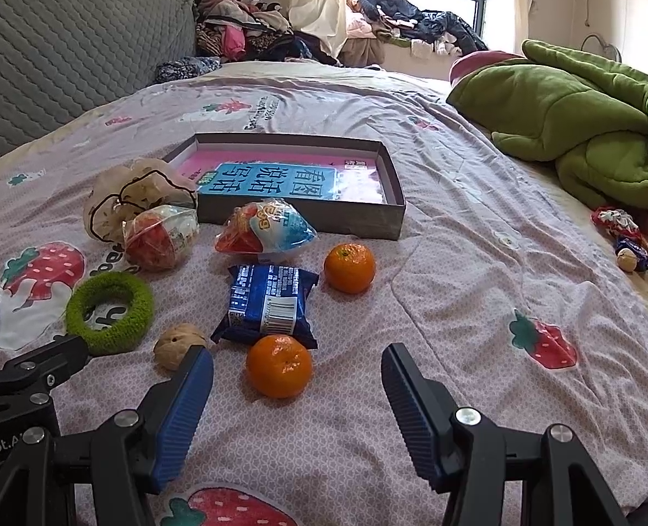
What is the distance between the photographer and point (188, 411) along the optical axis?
3.41 inches

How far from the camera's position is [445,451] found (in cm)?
6.8

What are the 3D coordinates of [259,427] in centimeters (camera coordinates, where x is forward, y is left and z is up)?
(17.3, 3.5, -9.3)

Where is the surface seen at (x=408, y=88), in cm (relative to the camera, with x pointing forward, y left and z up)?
(119.6, -34.7, 69.3)

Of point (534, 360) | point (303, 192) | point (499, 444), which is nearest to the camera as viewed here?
point (499, 444)

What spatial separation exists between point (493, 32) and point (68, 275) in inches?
147.67

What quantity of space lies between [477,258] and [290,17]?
255.1 cm

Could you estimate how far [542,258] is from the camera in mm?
329

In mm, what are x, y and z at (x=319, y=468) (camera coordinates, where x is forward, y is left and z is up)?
(155, 1, -108)

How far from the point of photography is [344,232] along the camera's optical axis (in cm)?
34.0

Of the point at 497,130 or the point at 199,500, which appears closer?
the point at 199,500

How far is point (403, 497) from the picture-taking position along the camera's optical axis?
14.4 centimetres

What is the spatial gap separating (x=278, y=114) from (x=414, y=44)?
2514 mm

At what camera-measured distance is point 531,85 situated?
0.59 metres

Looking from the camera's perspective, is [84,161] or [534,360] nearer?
[534,360]

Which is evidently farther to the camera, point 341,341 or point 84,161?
point 84,161

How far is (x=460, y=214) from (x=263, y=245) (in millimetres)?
256

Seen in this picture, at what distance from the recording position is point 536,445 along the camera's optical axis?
67 millimetres

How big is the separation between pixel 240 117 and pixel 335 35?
2107 millimetres

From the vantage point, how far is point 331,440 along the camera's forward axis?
0.17 metres

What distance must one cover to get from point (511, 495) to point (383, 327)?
0.15 m

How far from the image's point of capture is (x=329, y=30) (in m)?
2.15

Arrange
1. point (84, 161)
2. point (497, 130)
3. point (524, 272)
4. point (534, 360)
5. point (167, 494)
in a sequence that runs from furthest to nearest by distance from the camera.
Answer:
point (497, 130), point (84, 161), point (524, 272), point (534, 360), point (167, 494)
